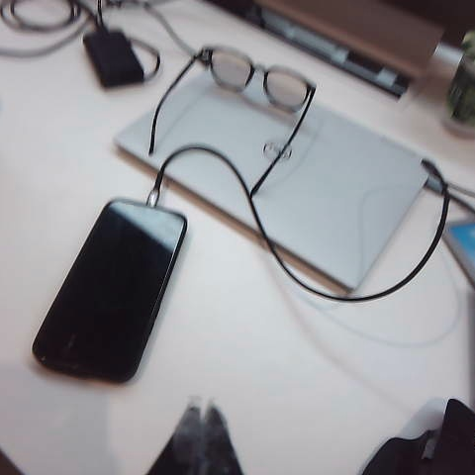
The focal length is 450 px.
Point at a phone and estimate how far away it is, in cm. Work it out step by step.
Position in the image: (96, 327)
Opposite edges: (68, 274), (159, 307)
Apparent size = sqrt((159 - 68)^2 + (307 - 274)^2) = 97 px
Actual size: about 8.2 cm
Distance = focal length * actual size / apparent size = 450 * 8.2 / 97 = 38.0 cm
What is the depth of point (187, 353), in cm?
36.1
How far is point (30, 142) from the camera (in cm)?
48.5
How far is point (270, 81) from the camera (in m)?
0.561
